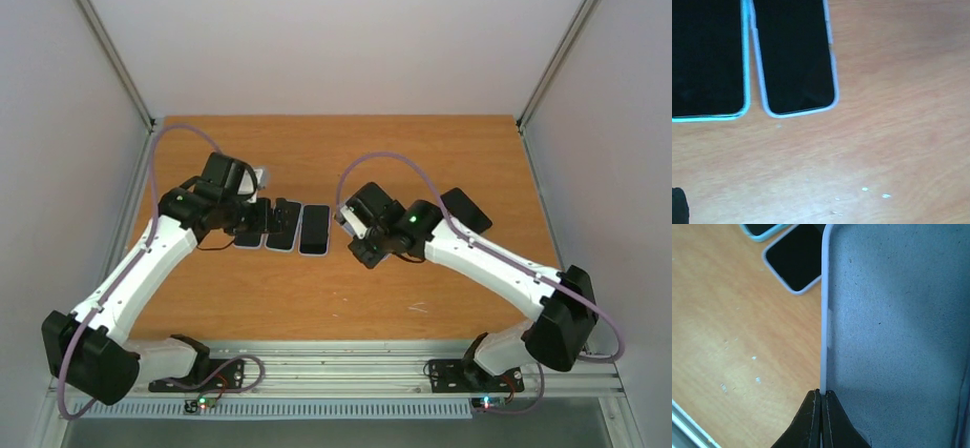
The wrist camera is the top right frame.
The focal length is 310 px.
(1) whats closer to the camera the spot at (739, 103) or the spot at (815, 177)
Reply in plain English.
Solution: I'd say the spot at (739, 103).
(2) distance from camera to the spot at (817, 162)? Reply in plain English.
Solution: The spot at (817, 162) sits about 31.1 cm away.
(3) How far is the spot at (862, 24) from where the picture was taken? Reply in plain English.
Solution: That's 33.0 cm.
(4) Seen from the camera, which is farther off, the spot at (675, 113) or the spot at (776, 174)? Reply in plain English.
Solution: The farther one is the spot at (776, 174).
(5) how far away is the spot at (815, 177) from the spot at (776, 174)
Reply in plain English.
Solution: 4.0 cm
(6) At what distance from the camera does the spot at (799, 153) appear? Reply in plain English.
Solution: Estimated at 30.3 cm.
(7) The spot at (817, 162) to the spot at (799, 153), how far? Reply in plain English.
Solution: Approximately 2.2 cm.
